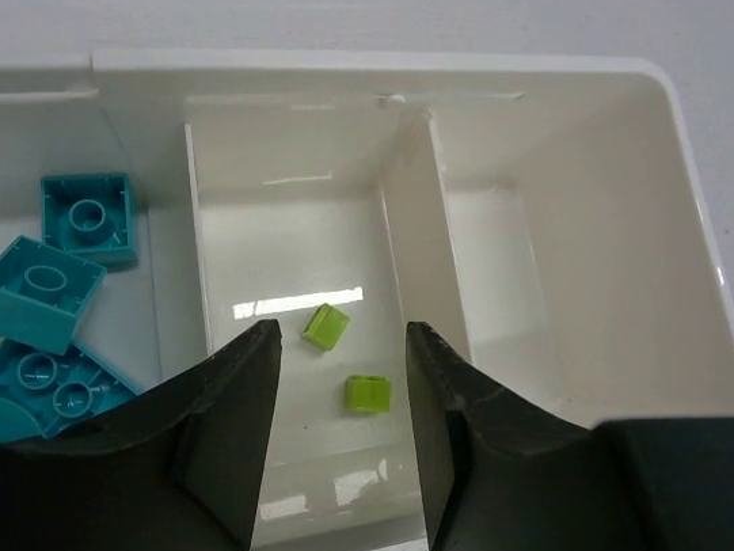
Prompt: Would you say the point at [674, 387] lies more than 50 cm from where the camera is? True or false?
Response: False.

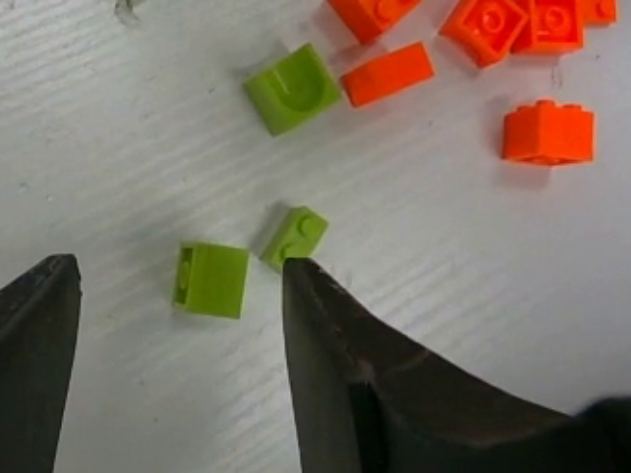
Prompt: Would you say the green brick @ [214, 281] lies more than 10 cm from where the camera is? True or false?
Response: True.

